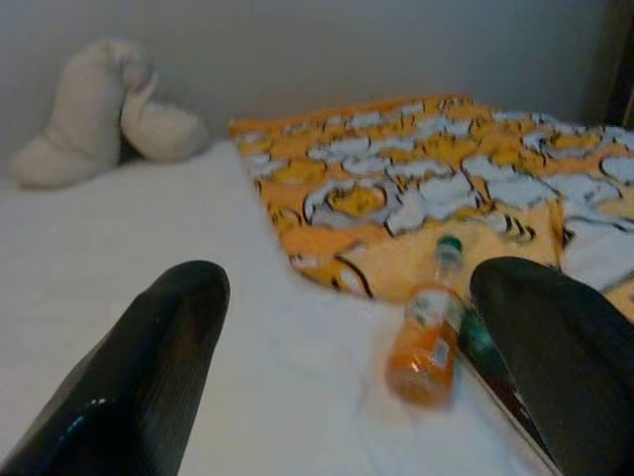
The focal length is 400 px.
(1) How far is the bottle from where the picture was taken? Report lengths in cm.
Solution: around 31.1 centimetres
(2) Give your best guess for how wide the bottle is. Report lengths in cm.
Solution: around 4.8 centimetres
